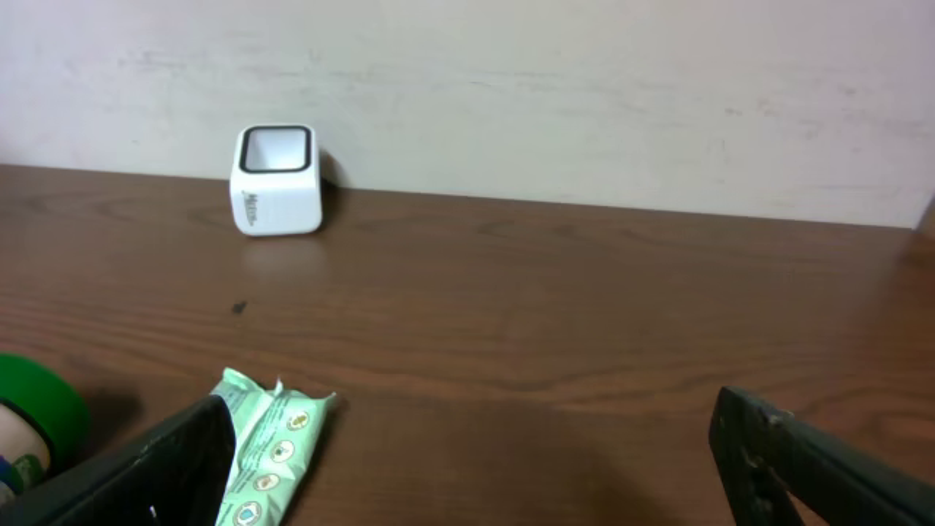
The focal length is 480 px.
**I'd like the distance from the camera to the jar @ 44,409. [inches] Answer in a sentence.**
The photo places the jar @ 44,409 at a depth of 9.4 in.

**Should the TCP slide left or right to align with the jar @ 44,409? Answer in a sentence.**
In this image, the jar @ 44,409 sits on the gripper's left.

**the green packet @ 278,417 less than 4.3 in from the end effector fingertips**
Nope

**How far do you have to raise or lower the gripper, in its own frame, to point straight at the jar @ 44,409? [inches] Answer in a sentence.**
The up/down offset of the jar @ 44,409 from the tool axis, in gripper coordinates, is 3.8 in down.

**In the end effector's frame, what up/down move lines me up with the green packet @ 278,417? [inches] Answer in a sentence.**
The gripper's vertical error to the green packet @ 278,417, expressed in its own frame, is 4.7 in down.

